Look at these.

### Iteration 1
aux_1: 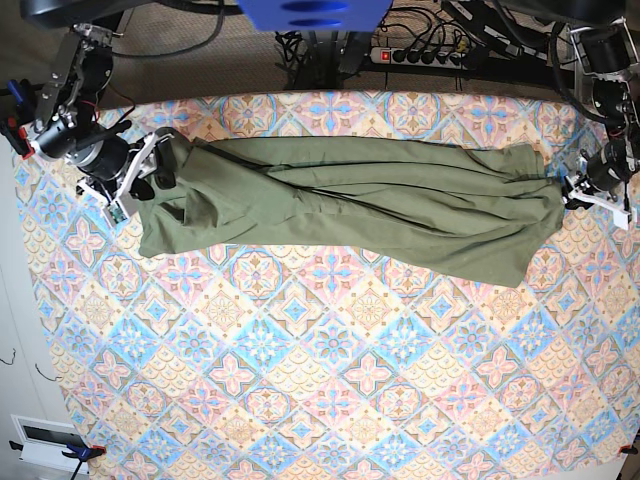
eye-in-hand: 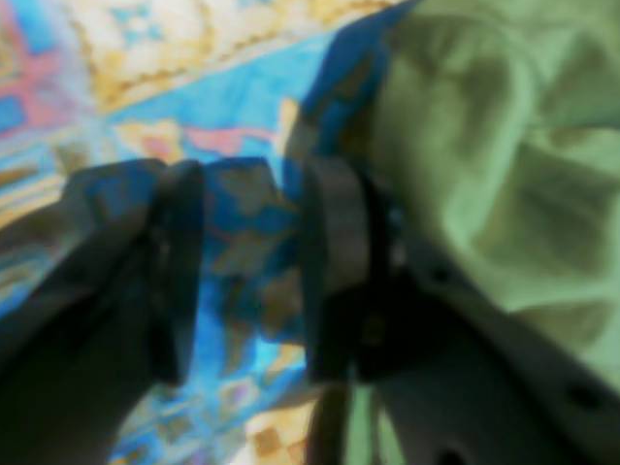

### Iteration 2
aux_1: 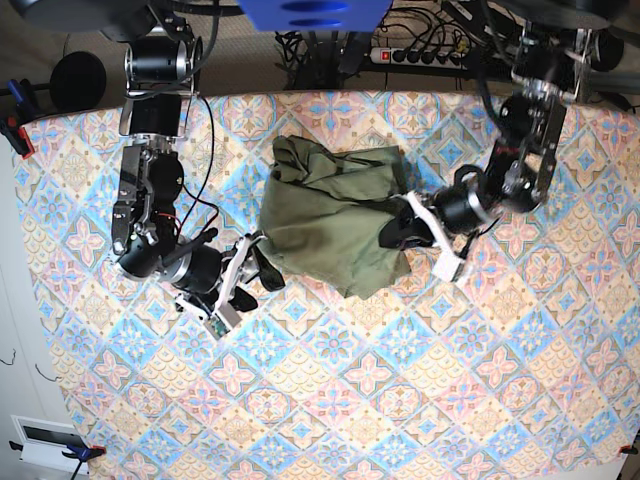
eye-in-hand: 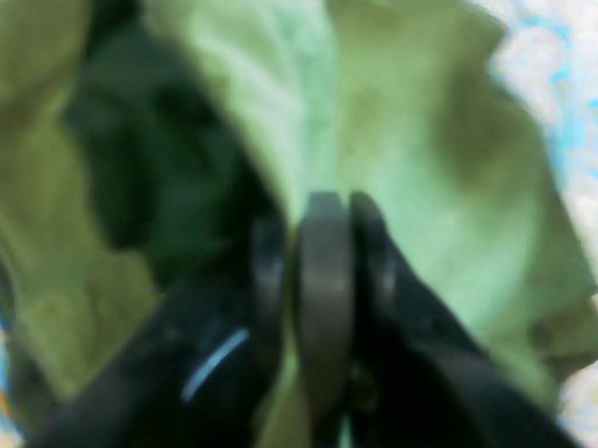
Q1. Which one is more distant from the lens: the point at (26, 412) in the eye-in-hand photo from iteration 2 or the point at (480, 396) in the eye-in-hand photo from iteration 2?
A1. the point at (26, 412) in the eye-in-hand photo from iteration 2

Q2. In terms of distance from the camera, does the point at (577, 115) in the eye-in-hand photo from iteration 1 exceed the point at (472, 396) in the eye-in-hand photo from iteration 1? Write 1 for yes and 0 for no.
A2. 1

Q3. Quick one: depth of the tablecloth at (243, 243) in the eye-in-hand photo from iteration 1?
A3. approximately 5.3 in

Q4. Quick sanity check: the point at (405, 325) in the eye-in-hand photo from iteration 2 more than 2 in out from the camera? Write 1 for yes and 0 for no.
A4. 1

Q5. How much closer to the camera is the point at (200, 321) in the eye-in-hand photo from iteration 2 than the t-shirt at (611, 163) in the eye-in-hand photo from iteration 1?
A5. 2.6 in

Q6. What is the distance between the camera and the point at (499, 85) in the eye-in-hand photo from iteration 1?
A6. approximately 4.7 in

